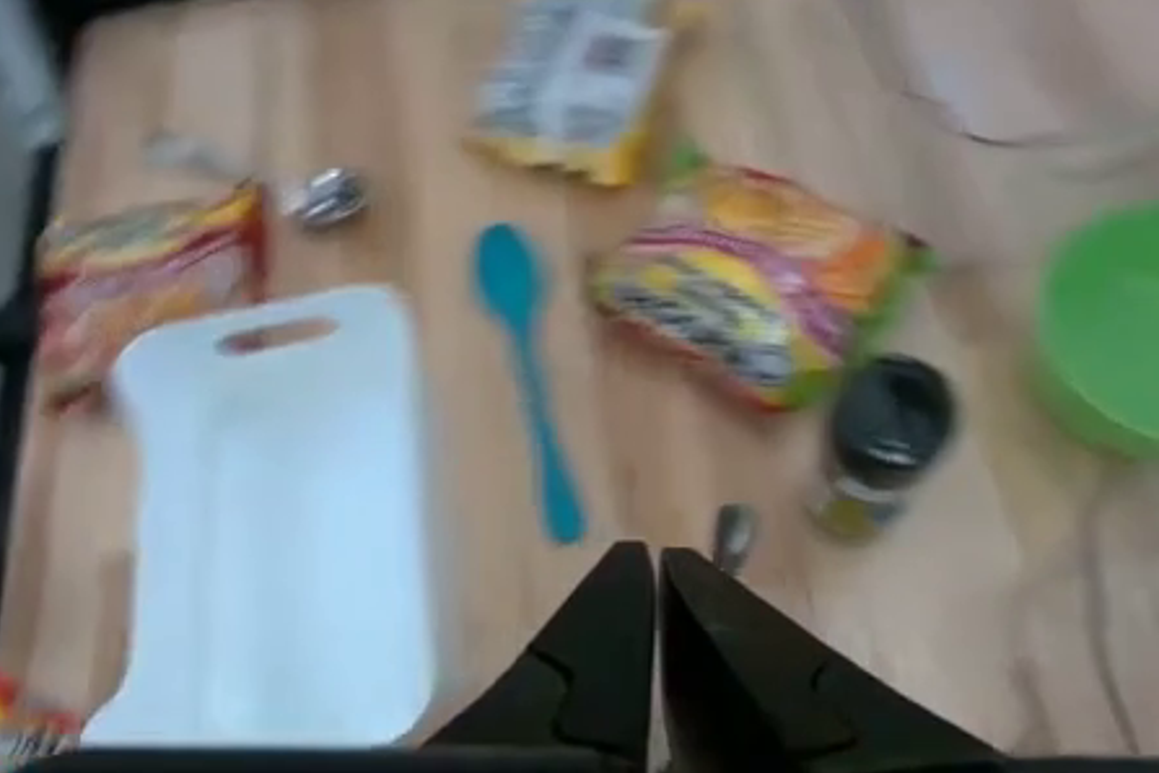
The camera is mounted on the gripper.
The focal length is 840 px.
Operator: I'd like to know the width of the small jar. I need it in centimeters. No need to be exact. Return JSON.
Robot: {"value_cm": 4}
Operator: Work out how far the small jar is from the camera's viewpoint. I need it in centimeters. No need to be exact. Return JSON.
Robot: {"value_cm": 29}
